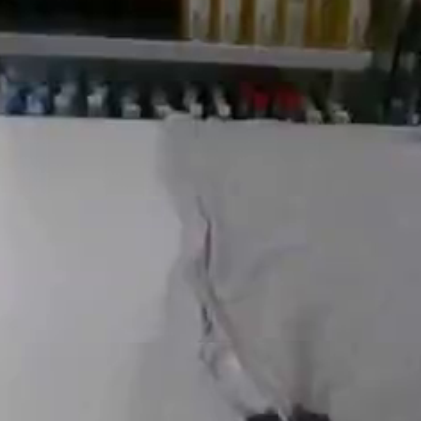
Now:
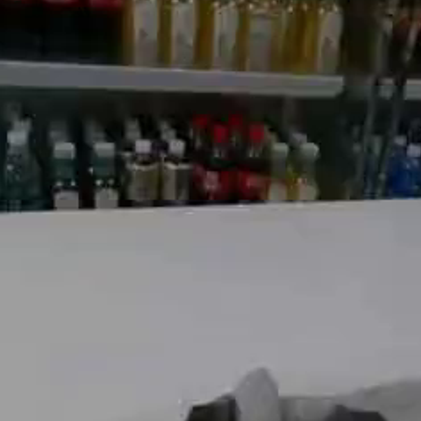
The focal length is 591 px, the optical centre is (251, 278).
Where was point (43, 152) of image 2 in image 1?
[116, 111]
